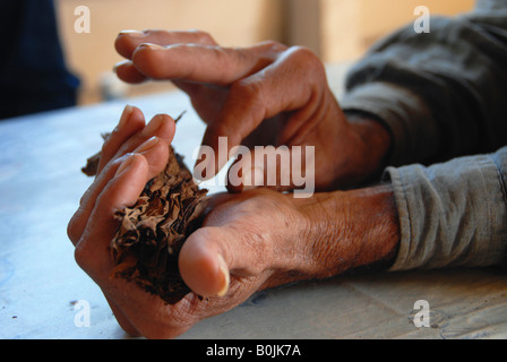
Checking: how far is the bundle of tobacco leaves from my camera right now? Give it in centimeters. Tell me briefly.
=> 44.1 cm from the camera.
